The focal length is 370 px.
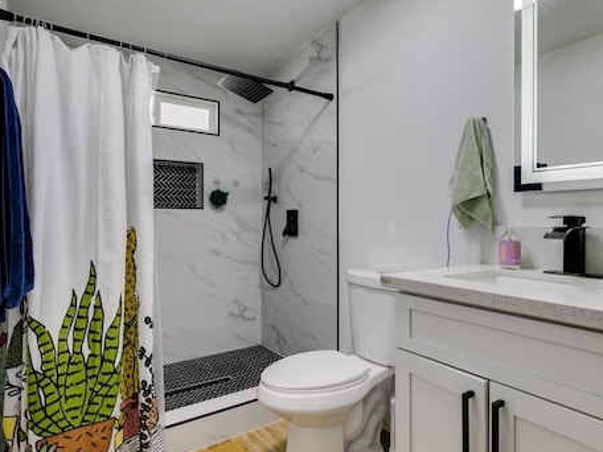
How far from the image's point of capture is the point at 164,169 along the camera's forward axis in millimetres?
2738

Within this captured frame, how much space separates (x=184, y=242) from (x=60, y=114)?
1448 millimetres

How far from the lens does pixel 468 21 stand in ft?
4.97

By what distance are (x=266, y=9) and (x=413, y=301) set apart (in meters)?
1.87

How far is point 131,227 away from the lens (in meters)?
1.68

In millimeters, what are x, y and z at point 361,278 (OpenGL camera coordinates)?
(285, -243, -1737)

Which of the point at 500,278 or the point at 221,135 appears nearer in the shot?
the point at 500,278

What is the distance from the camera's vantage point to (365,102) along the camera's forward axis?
2.04 meters

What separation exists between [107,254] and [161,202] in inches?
48.4

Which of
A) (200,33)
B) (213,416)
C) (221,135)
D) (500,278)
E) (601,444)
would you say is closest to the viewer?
(601,444)

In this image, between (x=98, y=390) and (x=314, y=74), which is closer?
(x=98, y=390)

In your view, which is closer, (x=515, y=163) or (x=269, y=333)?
(x=515, y=163)

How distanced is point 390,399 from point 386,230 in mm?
823

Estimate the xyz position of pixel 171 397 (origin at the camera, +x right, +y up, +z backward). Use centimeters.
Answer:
(-77, -101, -225)

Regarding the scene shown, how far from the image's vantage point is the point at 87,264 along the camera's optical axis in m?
1.53

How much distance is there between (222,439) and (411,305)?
4.45 ft

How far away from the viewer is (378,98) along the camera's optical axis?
6.41ft

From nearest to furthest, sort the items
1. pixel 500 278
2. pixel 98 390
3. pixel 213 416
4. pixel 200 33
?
pixel 500 278 → pixel 98 390 → pixel 213 416 → pixel 200 33

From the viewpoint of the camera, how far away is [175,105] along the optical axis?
279cm

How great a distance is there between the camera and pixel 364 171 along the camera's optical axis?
81.3 inches

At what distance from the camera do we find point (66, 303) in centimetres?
148

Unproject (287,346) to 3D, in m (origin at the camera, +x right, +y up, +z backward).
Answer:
(-0.10, -0.90, -2.78)

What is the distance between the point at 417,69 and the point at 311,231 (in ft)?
3.98
